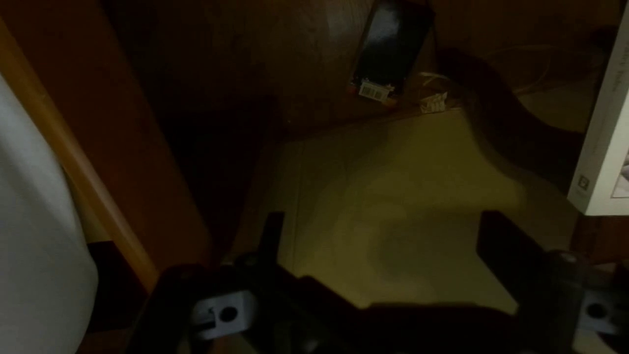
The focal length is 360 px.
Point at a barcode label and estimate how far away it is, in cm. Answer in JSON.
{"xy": [372, 91], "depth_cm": 74.7}
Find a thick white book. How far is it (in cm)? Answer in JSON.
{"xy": [599, 187], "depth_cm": 23.8}
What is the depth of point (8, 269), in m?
0.205
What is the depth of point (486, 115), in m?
0.484
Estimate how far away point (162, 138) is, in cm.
32.1
